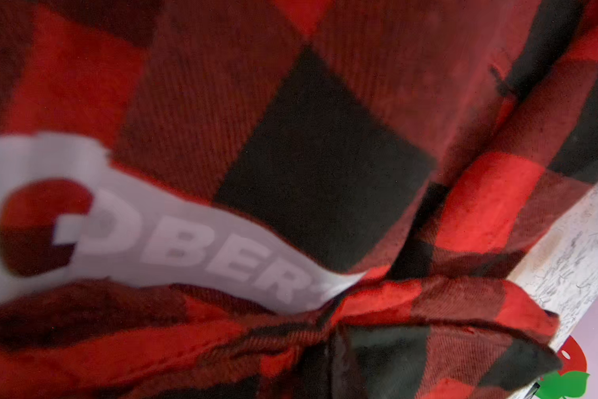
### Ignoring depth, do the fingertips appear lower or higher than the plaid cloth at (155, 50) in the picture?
lower

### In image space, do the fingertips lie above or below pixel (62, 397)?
above

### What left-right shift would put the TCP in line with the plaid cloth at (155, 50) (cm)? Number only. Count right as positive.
-3.1

